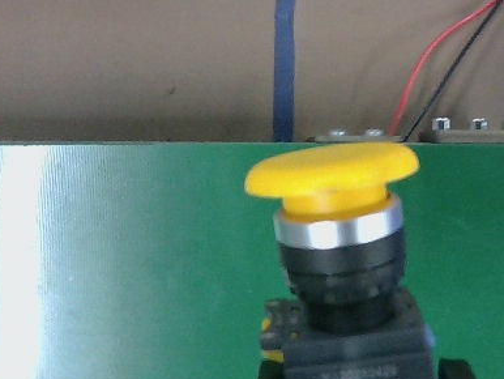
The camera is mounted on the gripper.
Camera-to-yellow-capped button at column 332, row 181 range?
14.0 centimeters

Compute the real length of the yellow-capped button at column 332, row 181.
4.1 centimeters

